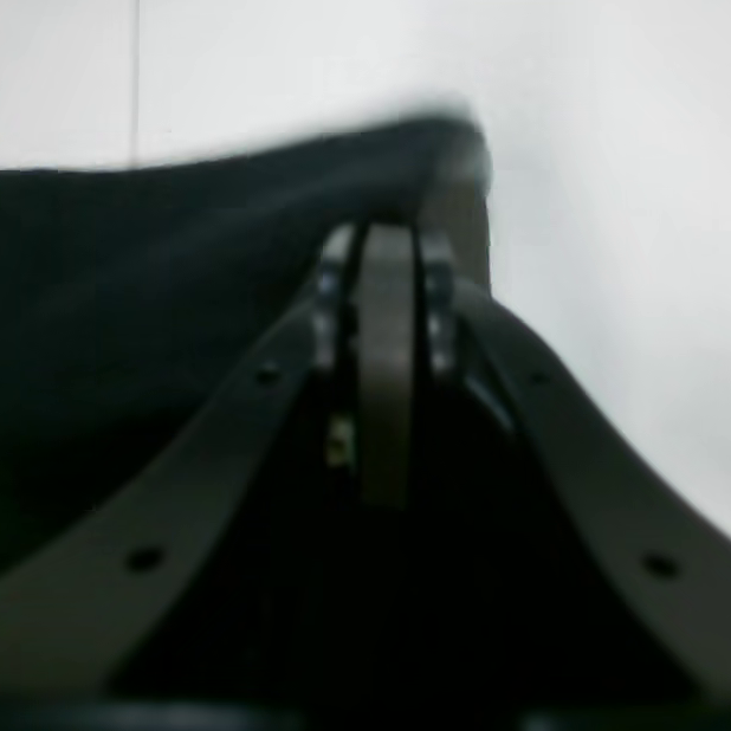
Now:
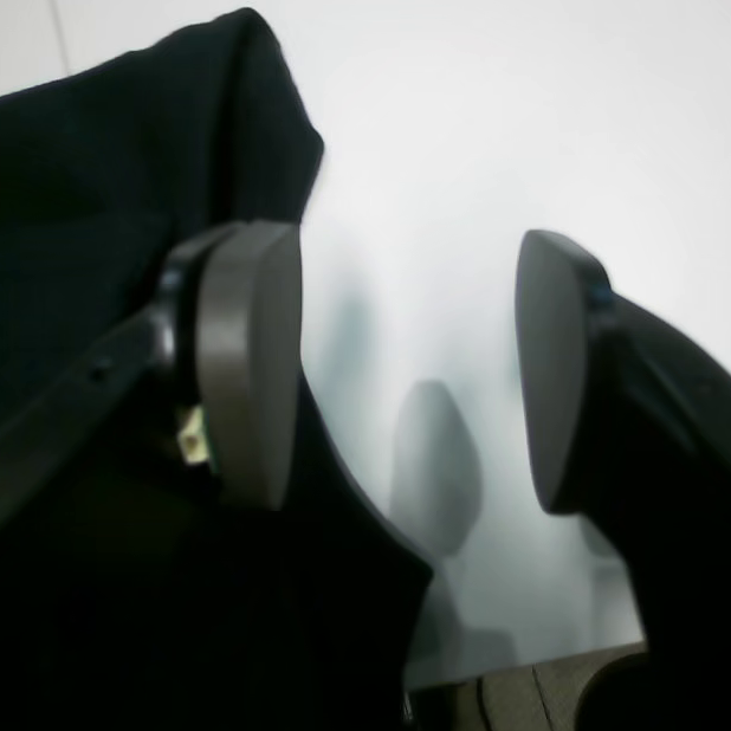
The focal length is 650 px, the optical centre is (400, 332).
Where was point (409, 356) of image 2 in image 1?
out of view
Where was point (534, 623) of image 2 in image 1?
out of view
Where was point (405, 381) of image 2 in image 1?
out of view
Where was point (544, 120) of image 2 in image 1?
out of view
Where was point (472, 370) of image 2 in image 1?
out of view
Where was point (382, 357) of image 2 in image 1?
out of view
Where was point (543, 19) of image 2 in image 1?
out of view
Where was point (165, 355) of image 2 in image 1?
on the gripper
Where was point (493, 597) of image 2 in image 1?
out of view
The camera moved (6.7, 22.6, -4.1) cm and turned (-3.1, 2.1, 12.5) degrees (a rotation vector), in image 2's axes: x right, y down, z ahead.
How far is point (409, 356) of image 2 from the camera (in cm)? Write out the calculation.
Match in image 1: out of view, so can't triangulate
Depth by eye ~ 19.6 cm
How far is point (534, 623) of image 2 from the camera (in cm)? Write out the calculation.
Match in image 1: out of view, so can't triangulate
Depth by eye ~ 18.4 cm
